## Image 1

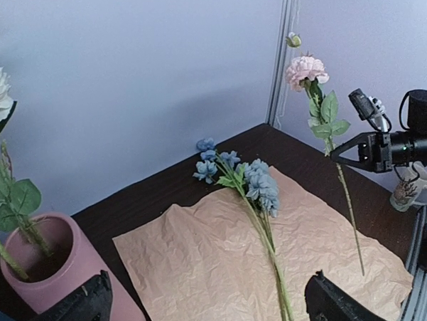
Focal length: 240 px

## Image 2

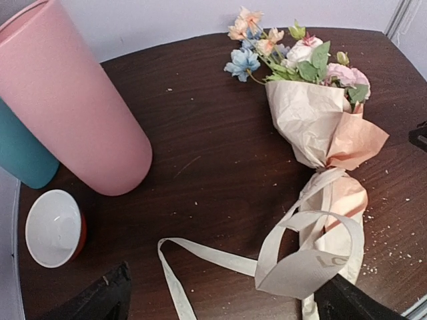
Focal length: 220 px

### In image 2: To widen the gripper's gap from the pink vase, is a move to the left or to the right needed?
right

